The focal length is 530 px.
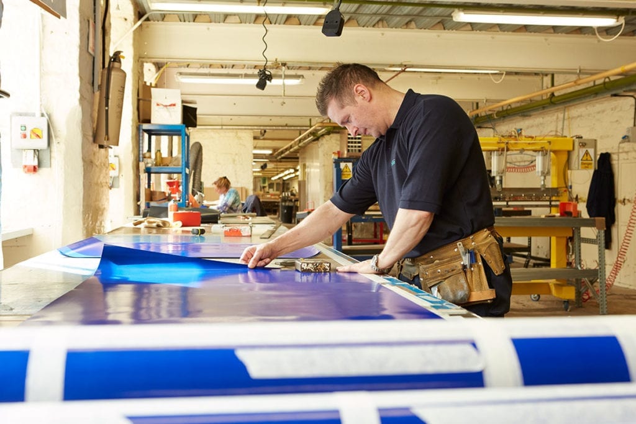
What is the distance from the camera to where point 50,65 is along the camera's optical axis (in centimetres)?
372

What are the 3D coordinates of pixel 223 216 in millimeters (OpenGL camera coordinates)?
(-1081, -57, -6113)

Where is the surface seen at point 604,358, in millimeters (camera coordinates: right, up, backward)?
(347, -178, -646)

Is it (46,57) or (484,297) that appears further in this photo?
(46,57)

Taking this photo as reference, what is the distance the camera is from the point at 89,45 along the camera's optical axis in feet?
13.1

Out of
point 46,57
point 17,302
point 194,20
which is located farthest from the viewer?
point 194,20

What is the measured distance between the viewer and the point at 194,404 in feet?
1.74

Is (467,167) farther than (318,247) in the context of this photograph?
No

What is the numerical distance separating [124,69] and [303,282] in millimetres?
5501

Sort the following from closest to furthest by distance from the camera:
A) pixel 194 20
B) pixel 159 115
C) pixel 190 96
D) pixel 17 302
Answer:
pixel 17 302
pixel 159 115
pixel 194 20
pixel 190 96

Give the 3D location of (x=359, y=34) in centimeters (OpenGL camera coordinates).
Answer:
(53, 227, -679)

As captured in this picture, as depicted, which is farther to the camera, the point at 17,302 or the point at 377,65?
the point at 377,65

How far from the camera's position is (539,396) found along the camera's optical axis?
22.5 inches

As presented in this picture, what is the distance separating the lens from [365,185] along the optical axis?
2.24 m

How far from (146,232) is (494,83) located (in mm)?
7885

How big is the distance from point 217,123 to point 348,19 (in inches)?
295

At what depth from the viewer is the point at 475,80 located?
30.7 ft

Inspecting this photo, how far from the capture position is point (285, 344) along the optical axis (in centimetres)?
59

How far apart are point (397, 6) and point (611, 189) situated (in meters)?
4.75

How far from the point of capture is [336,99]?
78.8 inches

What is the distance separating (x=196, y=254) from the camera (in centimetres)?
216

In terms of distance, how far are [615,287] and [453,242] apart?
25.3 ft

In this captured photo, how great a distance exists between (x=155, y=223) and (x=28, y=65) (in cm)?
143
